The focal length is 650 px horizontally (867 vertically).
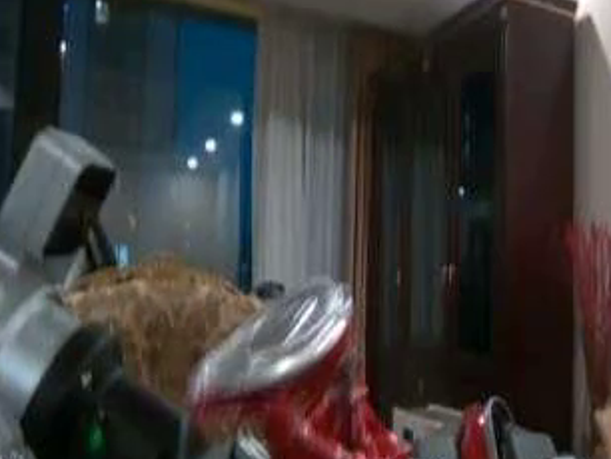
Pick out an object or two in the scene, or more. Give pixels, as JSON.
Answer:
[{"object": "red-black wrapper", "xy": [316, 400]}]

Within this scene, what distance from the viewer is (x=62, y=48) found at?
12.183 feet

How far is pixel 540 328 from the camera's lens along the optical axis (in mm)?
2859

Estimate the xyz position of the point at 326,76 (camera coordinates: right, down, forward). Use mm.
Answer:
(152, -737, 4253)

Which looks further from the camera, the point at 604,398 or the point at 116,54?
the point at 116,54

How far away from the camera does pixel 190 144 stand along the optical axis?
392.4 centimetres

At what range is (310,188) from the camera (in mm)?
4125

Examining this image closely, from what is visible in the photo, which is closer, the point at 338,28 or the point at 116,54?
the point at 116,54

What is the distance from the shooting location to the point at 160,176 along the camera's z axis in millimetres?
3880

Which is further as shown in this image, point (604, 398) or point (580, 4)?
point (580, 4)

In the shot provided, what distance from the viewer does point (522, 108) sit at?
2879 millimetres

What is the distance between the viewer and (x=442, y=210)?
3.356 m

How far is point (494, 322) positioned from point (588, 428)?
554mm

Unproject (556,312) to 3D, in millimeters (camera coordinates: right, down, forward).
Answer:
(1174, 292, 2891)

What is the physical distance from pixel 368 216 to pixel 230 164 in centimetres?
91.2

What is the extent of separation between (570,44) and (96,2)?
255.7 centimetres

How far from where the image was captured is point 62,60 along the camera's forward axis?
371.5cm

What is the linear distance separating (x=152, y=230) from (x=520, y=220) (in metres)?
2.057
